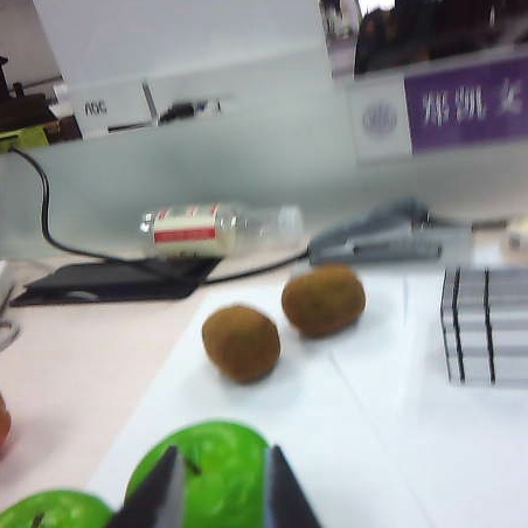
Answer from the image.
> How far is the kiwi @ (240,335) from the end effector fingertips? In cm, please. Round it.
31 centimetres
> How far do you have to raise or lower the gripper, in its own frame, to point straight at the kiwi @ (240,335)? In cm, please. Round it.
19 centimetres down
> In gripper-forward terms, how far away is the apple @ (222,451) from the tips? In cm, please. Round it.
11 centimetres
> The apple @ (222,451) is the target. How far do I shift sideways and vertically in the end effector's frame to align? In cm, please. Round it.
2 centimetres to the left; 14 centimetres down
